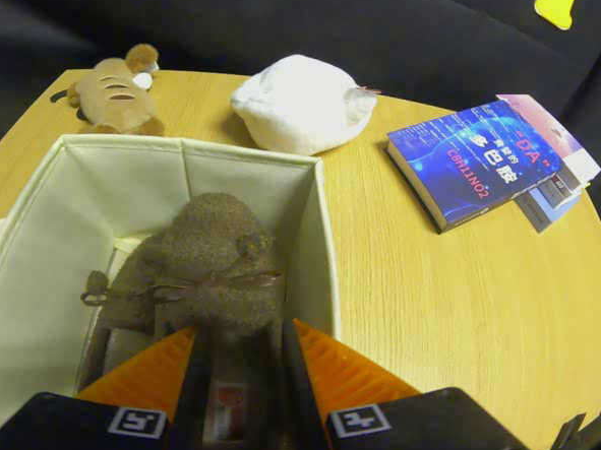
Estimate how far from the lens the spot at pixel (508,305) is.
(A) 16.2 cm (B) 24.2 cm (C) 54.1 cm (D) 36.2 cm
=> D
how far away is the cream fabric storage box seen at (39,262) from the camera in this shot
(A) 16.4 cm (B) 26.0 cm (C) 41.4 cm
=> A
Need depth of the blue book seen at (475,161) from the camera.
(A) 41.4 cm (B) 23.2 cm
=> A
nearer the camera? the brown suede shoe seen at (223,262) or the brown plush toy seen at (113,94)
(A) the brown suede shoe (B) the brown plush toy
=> A
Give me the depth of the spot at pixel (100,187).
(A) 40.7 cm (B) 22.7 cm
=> B
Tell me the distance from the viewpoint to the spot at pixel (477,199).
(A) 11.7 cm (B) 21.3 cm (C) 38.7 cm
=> C
